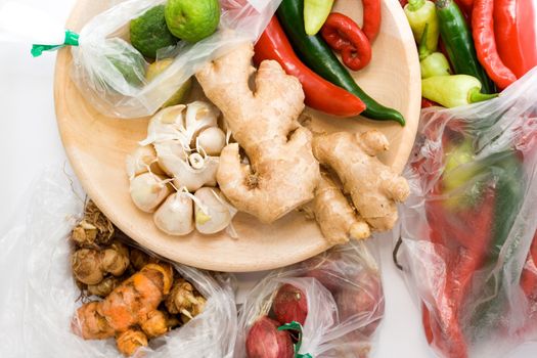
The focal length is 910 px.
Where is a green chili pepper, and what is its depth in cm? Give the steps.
Position in the image: (499, 231)
Endpoints: (487, 333), (511, 149)
Size in the image = √((511 − 487)² + (333 − 149)²) = 186 px
Physical size ≈ 12.6 cm
Distance from the camera = focal length × physical size / size in the image = 910 × 12.6 / 186 = 61.6 cm
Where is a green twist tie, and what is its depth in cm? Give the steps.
Position in the image: (66, 42)
Endpoints: (32, 53), (78, 36)
Size in the image = √((78 − 32)² + (53 − 36)²) = 49 px
Physical size ≈ 3.2 cm
Distance from the camera = focal length × physical size / size in the image = 910 × 3.2 / 49 = 59.4 cm
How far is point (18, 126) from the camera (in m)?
0.68
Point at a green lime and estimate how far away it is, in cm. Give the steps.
Position in the image: (151, 32)
Endpoints: (149, 57), (154, 6)
Size in the image = √((154 − 149)² + (57 − 6)²) = 51 px
Physical size ≈ 3.4 cm
Distance from the camera = focal length × physical size / size in the image = 910 × 3.4 / 51 = 60.7 cm
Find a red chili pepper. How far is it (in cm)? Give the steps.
Position in the image: (305, 75)
Endpoints: (261, 36), (353, 116)
Size in the image = √((353 − 261)² + (116 − 36)²) = 122 px
Physical size ≈ 8.3 cm
Distance from the camera = focal length × physical size / size in the image = 910 × 8.3 / 122 = 61.9 cm
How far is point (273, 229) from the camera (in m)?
0.62
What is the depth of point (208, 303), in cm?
63.2
